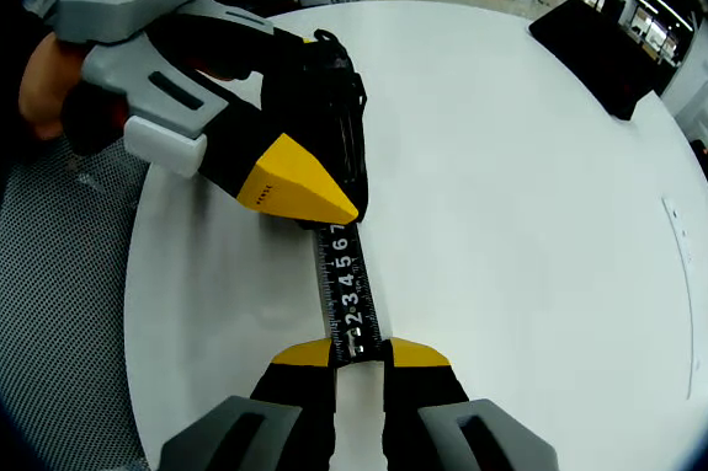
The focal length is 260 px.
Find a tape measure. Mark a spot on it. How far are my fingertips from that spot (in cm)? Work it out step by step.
Where the fingertips would meet: at (369, 330), depth ≈ 12.5 cm
Tape measure: at (346, 294), depth ≈ 11.6 cm
Forward = object depth - fingertip depth = 11.6 - 12.5 = -0.9 cm
Right of the fingertips ≈ -1.1 cm
Down from the fingertips ≈ -2.3 cm
Total distance = sqrt(forward^2 + right^2 + down^2) = sqrt((-0.9)^2 + (-1.1)^2 + (-2.3)^2) = 2.7 cm
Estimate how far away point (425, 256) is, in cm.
15.1
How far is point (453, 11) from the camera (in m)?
0.336
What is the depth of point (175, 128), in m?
0.073
